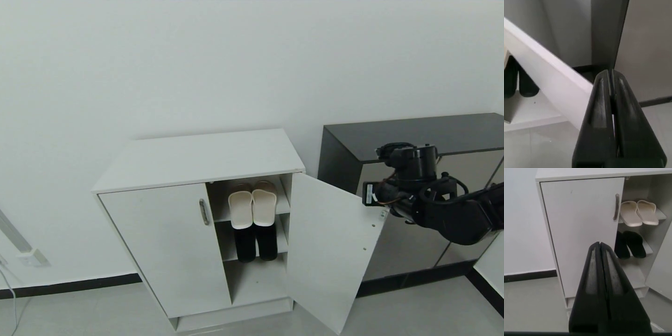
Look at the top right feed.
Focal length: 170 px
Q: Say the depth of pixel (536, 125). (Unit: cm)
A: 93.8
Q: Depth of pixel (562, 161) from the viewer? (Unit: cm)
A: 86.2
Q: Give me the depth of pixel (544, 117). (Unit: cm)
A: 86.2
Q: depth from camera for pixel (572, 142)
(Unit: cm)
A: 89.5
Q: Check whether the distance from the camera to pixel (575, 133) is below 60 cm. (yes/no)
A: no
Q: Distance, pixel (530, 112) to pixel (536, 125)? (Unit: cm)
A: 10.8
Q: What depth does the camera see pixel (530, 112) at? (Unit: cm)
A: 87.2
